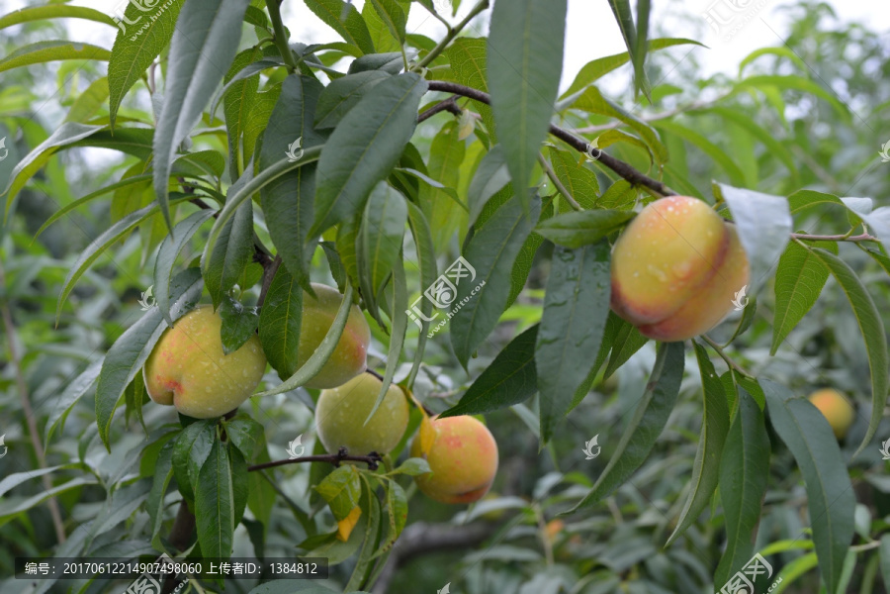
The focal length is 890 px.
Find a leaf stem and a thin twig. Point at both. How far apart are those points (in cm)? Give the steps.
Leaf stem: at (558, 182), depth: about 40.7 cm
Thin twig: at (569, 140), depth: about 42.6 cm
Gap across the image: about 2.4 cm
Depth gap = 42.6 - 40.7 = 1.9 cm
Total distance = sqrt(gap across the image^2 + depth gap^2) = sqrt(2.4^2 + 1.9^2) = 3.1 cm
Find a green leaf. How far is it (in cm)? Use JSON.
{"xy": [293, 183], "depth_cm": 39.2}
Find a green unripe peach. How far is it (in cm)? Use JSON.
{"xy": [676, 269], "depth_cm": 37.0}
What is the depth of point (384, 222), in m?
0.357
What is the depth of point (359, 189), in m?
0.364
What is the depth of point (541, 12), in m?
0.343
